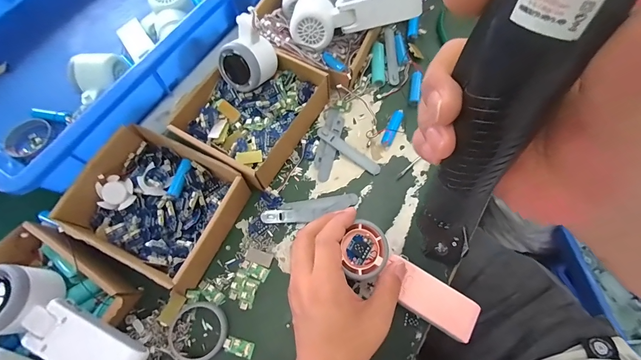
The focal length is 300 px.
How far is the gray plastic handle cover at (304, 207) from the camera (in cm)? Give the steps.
Endpoints: (260, 218), (357, 203)
Real size ≈ 12.0 cm
Apparent size = √((357 − 260)² + (218 − 203)²) = 98 px
Depth = focal length × real size ÷ apparent size = 300 × 12.0 ÷ 98 = 36.7 cm
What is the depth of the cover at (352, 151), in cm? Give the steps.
Endpoints: (319, 129), (379, 173)
Real size ≈ 9.7 cm
Apparent size = √((379 − 319)² + (173 − 129)²) = 74 px
Depth = focal length × real size ÷ apparent size = 300 × 9.7 ÷ 74 = 39.3 cm
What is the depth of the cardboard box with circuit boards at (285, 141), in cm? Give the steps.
Endpoints: (291, 57), (217, 160)
Real size ≈ 16.7 cm
Apparent size = √((291 − 217)² + (160 − 57)²) = 127 px
Depth = focal length × real size ÷ apparent size = 300 × 16.7 ÷ 127 = 39.4 cm
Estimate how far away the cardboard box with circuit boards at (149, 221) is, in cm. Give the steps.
Endpoints: (84, 168), (222, 243)
Real size ≈ 18.5 cm
Apparent size = √((222 − 84)² + (243 − 168)²) = 157 px
Depth = focal length × real size ÷ apparent size = 300 × 18.5 ÷ 157 = 35.4 cm
